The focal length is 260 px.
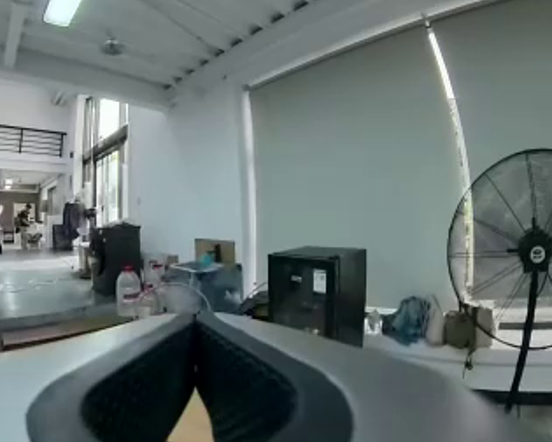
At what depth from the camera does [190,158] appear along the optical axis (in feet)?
9.511

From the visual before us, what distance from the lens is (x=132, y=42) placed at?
1.867 m

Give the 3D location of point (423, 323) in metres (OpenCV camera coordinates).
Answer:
(1.003, 0.685, 1.758)

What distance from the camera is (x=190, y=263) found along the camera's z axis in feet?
7.921

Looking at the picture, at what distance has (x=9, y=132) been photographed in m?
4.433

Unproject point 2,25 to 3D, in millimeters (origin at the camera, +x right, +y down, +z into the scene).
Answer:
(-2068, -1552, 998)

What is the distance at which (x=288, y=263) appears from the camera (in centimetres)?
138.0

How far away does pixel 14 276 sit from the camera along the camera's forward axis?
2810 millimetres

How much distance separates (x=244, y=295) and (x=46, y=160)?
22.612ft

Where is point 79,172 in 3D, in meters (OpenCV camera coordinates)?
(-5.108, -1.188, 5.605)

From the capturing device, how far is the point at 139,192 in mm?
3573

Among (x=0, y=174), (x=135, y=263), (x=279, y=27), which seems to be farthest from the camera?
(x=0, y=174)

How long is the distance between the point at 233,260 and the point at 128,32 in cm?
236.1

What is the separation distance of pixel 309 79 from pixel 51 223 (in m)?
7.306

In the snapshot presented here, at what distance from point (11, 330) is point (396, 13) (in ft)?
13.563

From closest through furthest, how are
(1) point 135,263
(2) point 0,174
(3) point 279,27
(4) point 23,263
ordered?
(3) point 279,27, (1) point 135,263, (4) point 23,263, (2) point 0,174

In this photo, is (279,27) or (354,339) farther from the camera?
(279,27)

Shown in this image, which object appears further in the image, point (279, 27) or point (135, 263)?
point (135, 263)

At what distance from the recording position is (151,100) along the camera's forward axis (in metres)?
2.762

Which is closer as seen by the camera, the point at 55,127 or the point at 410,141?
the point at 410,141

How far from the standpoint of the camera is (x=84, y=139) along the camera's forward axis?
5666 mm

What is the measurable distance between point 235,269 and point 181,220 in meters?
1.055

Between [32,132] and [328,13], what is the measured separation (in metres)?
7.767
